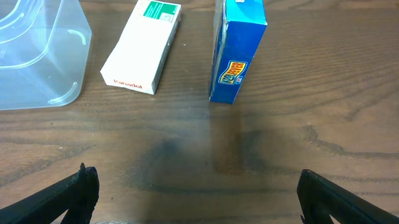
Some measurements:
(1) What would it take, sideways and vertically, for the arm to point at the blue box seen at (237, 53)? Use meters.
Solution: right by 0.027 m, up by 0.049 m
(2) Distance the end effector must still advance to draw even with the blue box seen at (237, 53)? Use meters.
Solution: ~0.075 m
